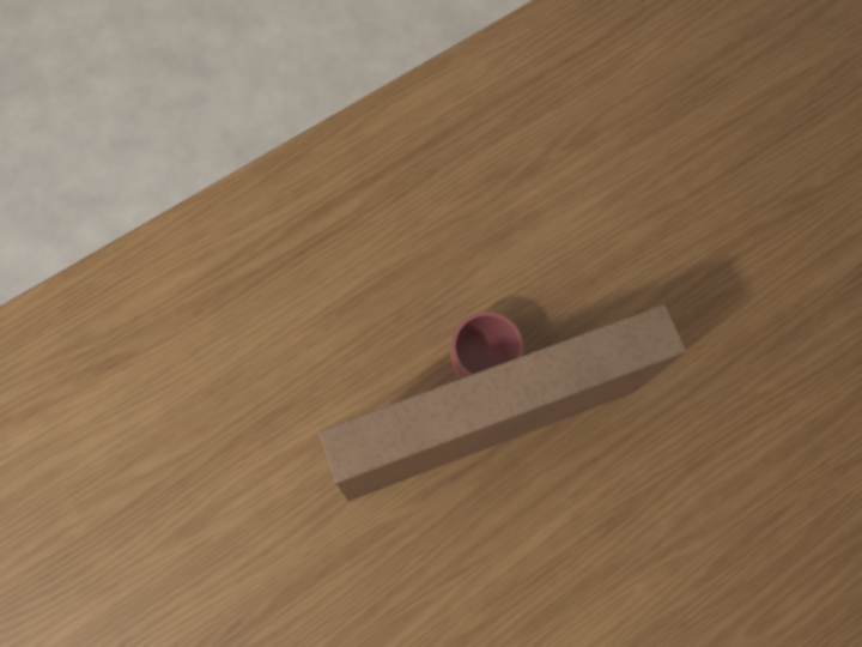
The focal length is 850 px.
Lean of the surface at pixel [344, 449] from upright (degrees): 90
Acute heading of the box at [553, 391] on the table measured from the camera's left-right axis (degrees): 21
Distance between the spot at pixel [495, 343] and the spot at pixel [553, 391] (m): 0.126
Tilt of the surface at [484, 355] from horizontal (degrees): 0
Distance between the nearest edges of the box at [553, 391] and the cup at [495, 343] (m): 0.005
